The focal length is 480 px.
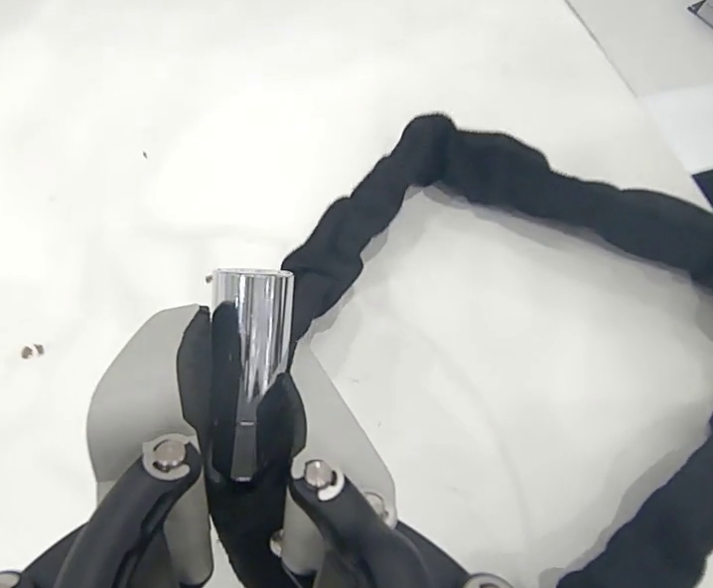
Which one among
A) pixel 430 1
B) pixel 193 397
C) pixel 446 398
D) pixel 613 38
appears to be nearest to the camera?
pixel 193 397

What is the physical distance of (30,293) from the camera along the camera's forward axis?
178 millimetres

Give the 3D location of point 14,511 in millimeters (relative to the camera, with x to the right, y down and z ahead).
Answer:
(-119, 76, 138)

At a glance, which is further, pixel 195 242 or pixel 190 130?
pixel 190 130

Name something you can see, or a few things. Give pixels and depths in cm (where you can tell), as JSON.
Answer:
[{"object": "chrome lock cylinder", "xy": [254, 330], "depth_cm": 11.3}, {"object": "black fabric-sleeved chain", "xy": [638, 220]}]

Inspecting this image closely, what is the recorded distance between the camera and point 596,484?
16.8 centimetres

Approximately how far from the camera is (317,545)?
0.269 feet

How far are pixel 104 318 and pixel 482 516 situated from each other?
15.7 cm

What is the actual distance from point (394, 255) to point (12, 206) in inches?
6.86

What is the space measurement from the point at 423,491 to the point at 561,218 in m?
0.118

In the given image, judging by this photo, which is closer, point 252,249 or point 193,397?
point 193,397

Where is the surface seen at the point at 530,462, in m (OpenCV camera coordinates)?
(0.059, 0.057, 0.170)

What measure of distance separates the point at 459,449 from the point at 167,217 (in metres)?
0.151

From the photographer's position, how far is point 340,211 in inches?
7.48

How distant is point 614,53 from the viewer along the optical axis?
48.95 inches

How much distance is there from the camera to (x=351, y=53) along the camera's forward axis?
25.9 centimetres

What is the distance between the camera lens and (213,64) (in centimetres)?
24.9

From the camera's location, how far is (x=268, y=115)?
9.26 inches
